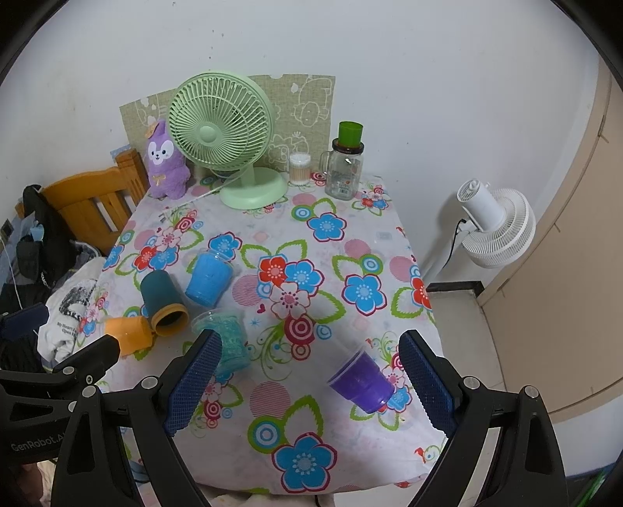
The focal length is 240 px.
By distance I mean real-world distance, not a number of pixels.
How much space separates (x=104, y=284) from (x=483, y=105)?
1097mm

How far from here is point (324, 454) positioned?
249mm

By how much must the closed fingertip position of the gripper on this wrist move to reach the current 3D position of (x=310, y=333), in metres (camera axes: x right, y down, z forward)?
(0.000, 0.067, 0.234)

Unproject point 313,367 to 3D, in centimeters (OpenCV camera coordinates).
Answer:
(0.5, 14.8, 33.0)

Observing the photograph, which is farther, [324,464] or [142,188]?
[142,188]

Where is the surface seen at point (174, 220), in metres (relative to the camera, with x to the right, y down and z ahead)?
(-0.332, -0.112, 0.514)

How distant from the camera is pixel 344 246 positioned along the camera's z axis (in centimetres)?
47.6

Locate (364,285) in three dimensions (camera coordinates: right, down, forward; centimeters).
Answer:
(9.9, 3.4, 42.1)

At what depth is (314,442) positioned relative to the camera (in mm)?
261

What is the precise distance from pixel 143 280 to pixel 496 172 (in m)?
1.07

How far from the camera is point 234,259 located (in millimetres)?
447

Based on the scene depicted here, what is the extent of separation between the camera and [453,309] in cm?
120.5

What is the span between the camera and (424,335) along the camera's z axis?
36.2 cm

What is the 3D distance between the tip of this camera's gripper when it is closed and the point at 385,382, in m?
0.20

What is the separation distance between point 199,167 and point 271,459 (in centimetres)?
72.2

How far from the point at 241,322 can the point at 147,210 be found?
0.45m

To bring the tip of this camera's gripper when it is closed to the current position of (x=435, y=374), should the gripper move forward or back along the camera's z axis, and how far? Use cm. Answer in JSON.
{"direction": "back", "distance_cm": 5.4}

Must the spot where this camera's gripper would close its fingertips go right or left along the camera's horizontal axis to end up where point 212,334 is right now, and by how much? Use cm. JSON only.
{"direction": "left", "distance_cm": 4.7}

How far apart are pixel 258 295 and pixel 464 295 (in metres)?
1.37

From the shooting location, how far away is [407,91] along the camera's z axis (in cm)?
45.6

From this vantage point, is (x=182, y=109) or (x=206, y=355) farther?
(x=182, y=109)

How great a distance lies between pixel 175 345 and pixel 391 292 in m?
0.39

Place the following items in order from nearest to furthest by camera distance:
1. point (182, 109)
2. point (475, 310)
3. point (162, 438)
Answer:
point (162, 438), point (182, 109), point (475, 310)

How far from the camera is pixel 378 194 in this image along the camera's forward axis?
597 mm

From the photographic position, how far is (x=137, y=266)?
1.396 ft

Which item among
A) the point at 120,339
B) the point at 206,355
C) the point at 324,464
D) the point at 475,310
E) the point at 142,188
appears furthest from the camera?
the point at 475,310

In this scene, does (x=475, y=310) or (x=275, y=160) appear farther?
(x=475, y=310)
